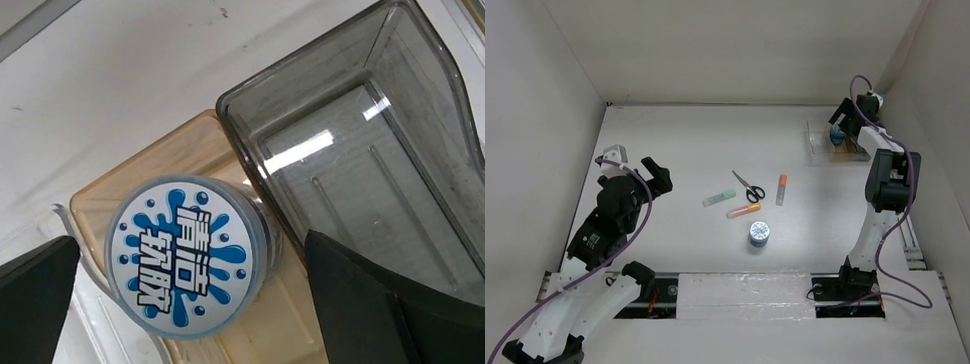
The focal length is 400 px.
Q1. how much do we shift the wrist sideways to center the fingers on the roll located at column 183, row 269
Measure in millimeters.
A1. 3 mm left.

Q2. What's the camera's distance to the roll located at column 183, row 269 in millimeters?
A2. About 156 mm.

